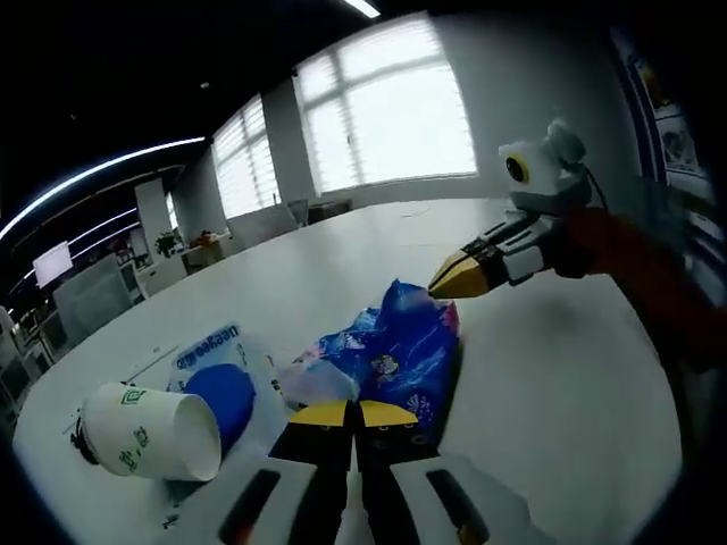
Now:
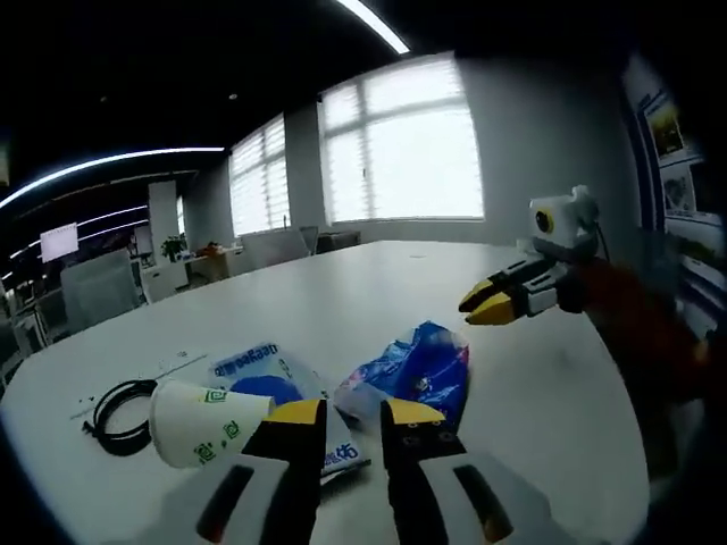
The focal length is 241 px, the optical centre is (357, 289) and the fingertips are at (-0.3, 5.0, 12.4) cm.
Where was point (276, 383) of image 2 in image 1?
[231, 372]
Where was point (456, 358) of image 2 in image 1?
[438, 320]
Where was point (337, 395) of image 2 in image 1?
[288, 376]
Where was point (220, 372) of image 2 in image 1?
[182, 365]
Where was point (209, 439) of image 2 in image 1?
[128, 447]
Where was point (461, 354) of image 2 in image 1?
[445, 315]
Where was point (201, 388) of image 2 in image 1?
[125, 388]
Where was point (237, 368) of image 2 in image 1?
[198, 358]
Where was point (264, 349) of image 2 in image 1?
[223, 333]
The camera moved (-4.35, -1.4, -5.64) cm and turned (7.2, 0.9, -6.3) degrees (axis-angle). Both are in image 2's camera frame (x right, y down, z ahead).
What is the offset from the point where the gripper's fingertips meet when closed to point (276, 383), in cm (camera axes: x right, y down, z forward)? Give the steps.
In image 1: (231, 372)
Lens distortion: too large to triangulate
Depth ≈ 23.4 cm
Right of the camera ≈ -8.7 cm
Down from the camera ≈ 10.1 cm
From the fingertips = (right, down, depth) − fingertips = (-8.7, 10.1, 23.4) − (-0.3, 5.0, 12.4) = (-8.4, 5.1, 11.0) cm
Would the fingertips close on that exact spot? no
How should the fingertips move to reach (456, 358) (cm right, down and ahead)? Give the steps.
In image 1: (438, 320)
Lens distortion: too large to triangulate
Depth ≈ 23.3 cm
Right of the camera ≈ 10.4 cm
Down from the camera ≈ 7.3 cm
From the fingertips = (right, down, depth) − fingertips = (10.4, 7.3, 23.3) − (-0.3, 5.0, 12.4) = (10.7, 2.3, 10.9) cm
Would the fingertips close on that exact spot? no
